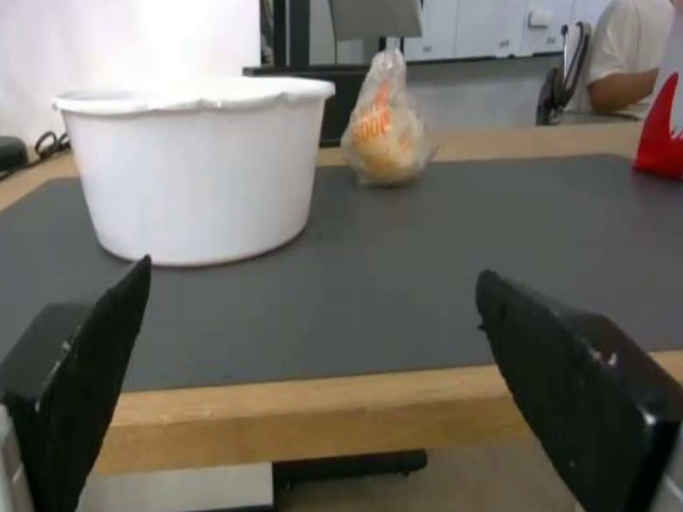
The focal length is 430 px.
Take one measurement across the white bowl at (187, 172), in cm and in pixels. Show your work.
Physical span ~ 18.1 cm
Edge pixels: (82, 179), (315, 165)
Span in pixels = sqrt((315 - 82)**2 + (179 - 165)**2) = 233 px
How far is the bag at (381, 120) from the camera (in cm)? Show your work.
Physical span ~ 7.8 cm
Edge pixels: (343, 135), (414, 109)
Span in pixels = sqrt((414 - 343)**2 + (135 - 109)**2) = 76 px
Depth = focal length * physical span / span in pixels = 430 * 7.8 / 76 = 44.1 cm
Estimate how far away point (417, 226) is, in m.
0.391
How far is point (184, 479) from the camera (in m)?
1.122
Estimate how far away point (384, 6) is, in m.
1.769
